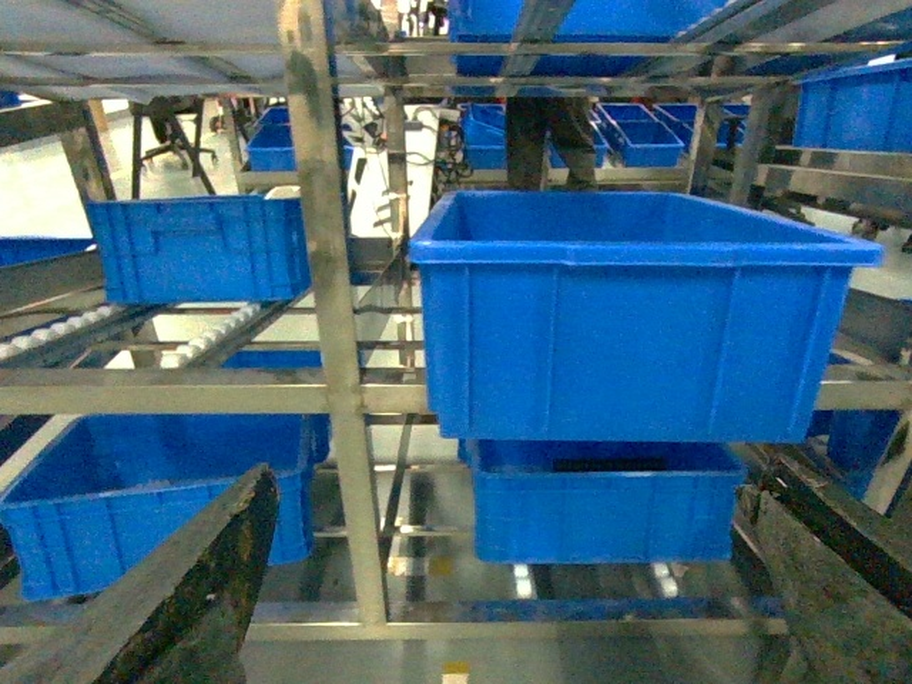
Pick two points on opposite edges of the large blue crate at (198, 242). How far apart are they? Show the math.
Physical size ~ 16.3 cm
Endpoints: (197, 198), (200, 301)
Size in the image = sqrt((200 - 197)**2 + (301 - 198)**2) = 103 px
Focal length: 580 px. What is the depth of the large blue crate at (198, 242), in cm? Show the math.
Distance = focal length * physical size / size in the image = 580 * 16.3 / 103 = 91.8 cm
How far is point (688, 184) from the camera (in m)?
1.229
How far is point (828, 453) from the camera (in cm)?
101.9
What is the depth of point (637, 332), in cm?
45.2
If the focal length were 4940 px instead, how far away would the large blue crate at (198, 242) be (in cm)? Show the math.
Distance = focal length * physical size / size in the image = 4940 * 16.3 / 103 = 781.8 cm
